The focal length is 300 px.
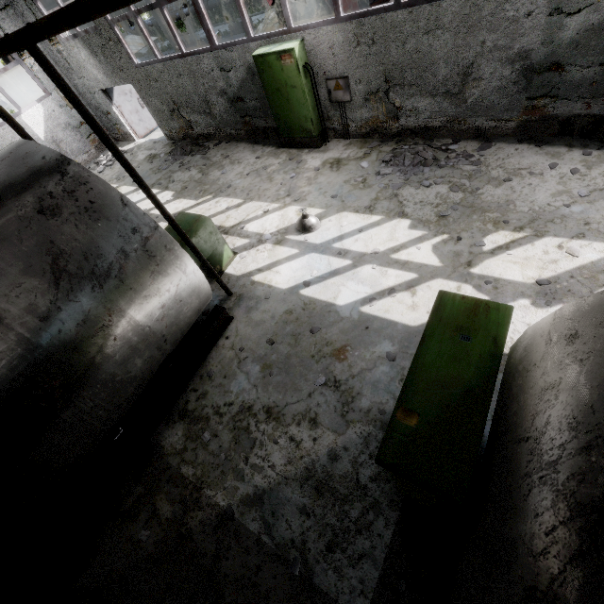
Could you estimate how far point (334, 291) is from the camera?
5.80 meters

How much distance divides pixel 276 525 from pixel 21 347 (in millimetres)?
3645

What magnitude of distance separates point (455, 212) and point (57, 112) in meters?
16.5

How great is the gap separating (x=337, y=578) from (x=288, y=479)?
1.17m

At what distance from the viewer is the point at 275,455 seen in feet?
14.5

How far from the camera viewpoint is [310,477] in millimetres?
4113

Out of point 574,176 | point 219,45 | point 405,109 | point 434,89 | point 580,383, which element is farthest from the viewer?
point 219,45

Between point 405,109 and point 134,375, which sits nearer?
point 134,375

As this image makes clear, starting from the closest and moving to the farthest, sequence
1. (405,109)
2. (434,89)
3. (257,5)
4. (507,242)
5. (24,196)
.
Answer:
1. (24,196)
2. (507,242)
3. (434,89)
4. (405,109)
5. (257,5)

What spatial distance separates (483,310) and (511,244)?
4014 millimetres

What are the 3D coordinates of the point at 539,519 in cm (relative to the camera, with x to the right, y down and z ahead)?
(107, 98, 136)

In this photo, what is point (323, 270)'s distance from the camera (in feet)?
20.3

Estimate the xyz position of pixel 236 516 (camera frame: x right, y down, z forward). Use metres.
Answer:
(-0.89, 2.92, 4.10)

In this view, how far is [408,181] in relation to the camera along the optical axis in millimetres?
7000

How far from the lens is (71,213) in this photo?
3537 mm

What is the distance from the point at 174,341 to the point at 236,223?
415cm

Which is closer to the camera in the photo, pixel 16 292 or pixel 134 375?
pixel 16 292

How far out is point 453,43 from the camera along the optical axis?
239 inches

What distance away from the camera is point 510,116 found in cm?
656

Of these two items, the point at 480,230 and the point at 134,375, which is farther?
the point at 480,230

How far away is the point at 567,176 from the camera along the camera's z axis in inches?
227

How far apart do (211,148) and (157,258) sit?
891 centimetres

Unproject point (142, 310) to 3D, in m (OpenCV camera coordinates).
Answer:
(-2.14, 0.11, 4.06)
